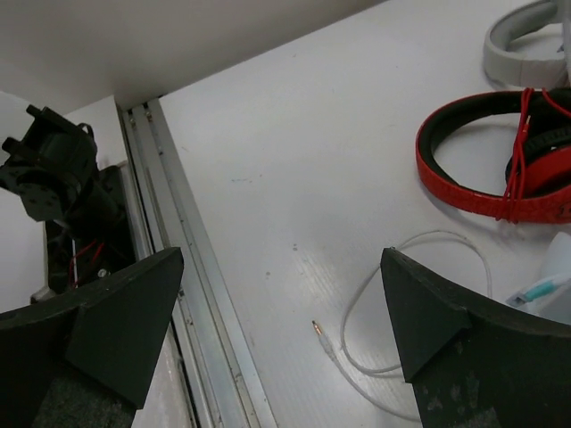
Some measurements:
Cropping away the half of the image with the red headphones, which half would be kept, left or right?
Left

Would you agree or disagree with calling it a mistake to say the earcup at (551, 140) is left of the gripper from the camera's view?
Agree

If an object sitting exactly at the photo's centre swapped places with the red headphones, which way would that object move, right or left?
Right

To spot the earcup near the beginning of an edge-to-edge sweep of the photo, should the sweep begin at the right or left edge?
Right

